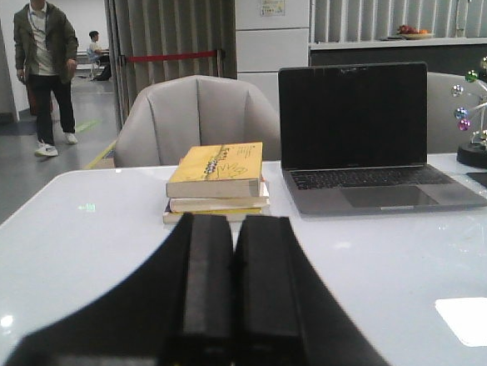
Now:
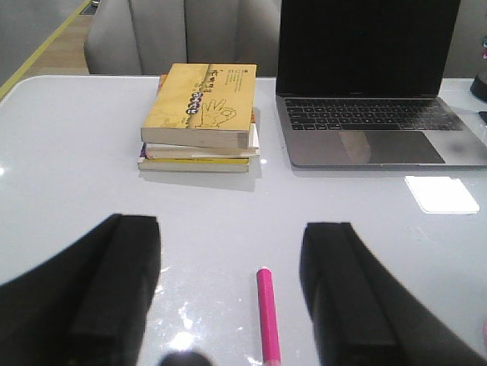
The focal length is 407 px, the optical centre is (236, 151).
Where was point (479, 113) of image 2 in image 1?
[466, 174]
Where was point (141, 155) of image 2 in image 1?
[166, 210]
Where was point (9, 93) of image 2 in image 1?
[49, 182]
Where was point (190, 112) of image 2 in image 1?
[207, 172]
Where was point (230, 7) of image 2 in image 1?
[237, 116]
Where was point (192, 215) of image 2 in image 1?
hidden
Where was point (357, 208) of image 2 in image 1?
[363, 238]
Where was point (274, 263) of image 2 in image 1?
hidden
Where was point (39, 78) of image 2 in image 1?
[75, 172]
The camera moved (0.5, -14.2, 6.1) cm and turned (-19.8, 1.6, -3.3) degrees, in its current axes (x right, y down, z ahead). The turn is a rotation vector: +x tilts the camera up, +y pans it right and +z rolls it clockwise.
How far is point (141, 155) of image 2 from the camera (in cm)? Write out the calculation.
In image 1: (166, 210)
Lens distortion: small
Corrected for the turn = (166, 210) rotated by (19.8, -1.6, 3.3) degrees = (154, 63)
Parallax in y = 63 − 155 = -92 px
Pixels from centre = 63 − 151 = -88 px
Depth = (focal length × move down − pixels from centre × move ahead) / parallax = (407 × (-14.2) − (-88) × 6.1) / (-92) = (-5779.4 − (-536.8)) / (-92) = -5242.6 / (-92) = 57.0 cm
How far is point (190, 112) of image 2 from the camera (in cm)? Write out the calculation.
In image 1: (207, 172)
Lens distortion: small
Corrected for the turn = (207, 172) rotated by (19.8, -1.6, 3.3) degrees = (197, 26)
Parallax in y = 26 − 112 = -86 px
Pixels from centre = 26 − 151 = -125 px
Depth = (focal length × move down − pixels from centre × move ahead) / parallax = (407 × (-14.2) − (-125) × 6.1) / (-86) = (-5779.4 − (-762.5)) / (-86) = -5016.9 / (-86) = 58.3 cm
